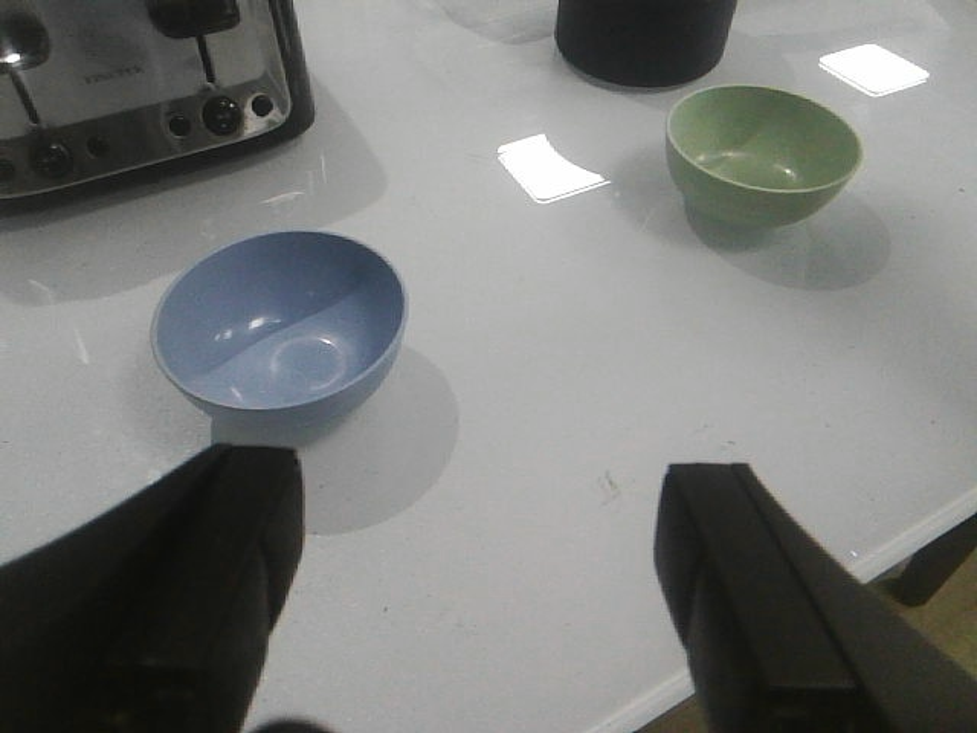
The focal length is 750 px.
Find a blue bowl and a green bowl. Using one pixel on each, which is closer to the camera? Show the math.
Blue bowl: pixel (283, 327), depth ≈ 44.9 cm
Green bowl: pixel (760, 156), depth ≈ 58.7 cm
Compare the depths: 44.9 < 58.7
Closer: blue bowl
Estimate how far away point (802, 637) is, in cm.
7.6
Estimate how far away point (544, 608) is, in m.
0.348
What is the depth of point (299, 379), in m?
0.431
